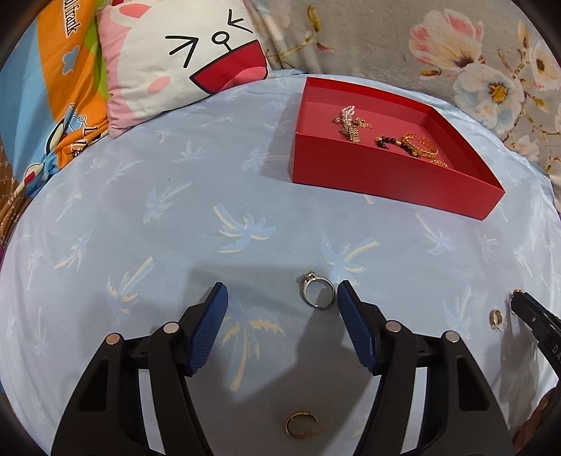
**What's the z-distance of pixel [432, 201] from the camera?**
17.4 centimetres.

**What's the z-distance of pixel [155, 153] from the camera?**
22.2 centimetres.

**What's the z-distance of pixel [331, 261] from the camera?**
14.1 centimetres.

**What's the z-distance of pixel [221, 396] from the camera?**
8.6 centimetres.

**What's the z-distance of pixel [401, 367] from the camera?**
4.9 centimetres.

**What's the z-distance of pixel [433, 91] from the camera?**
34.4 centimetres.

